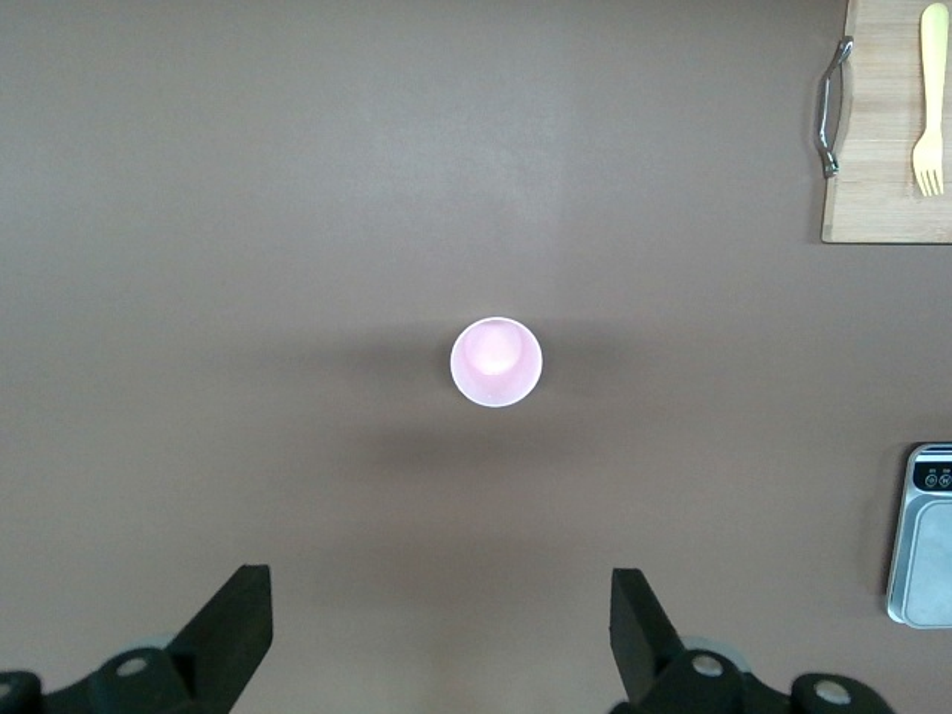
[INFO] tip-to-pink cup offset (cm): 3 to the right / 3 up / 40 forward
